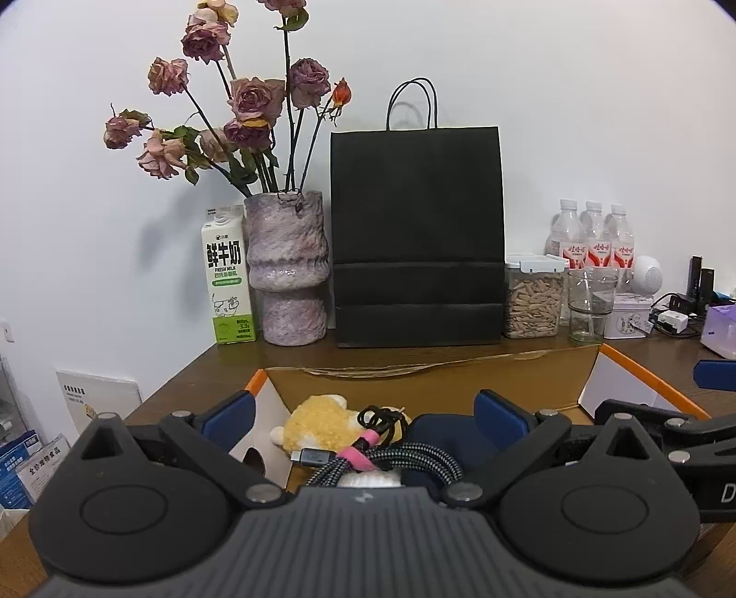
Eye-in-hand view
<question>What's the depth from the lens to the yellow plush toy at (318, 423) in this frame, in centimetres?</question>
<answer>23.7</answer>
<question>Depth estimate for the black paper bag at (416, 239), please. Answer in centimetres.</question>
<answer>48.8</answer>
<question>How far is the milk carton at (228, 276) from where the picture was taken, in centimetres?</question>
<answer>54.1</answer>
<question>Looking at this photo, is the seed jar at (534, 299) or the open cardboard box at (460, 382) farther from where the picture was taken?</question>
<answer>seed jar</answer>
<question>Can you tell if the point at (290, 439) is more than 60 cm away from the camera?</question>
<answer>No.</answer>
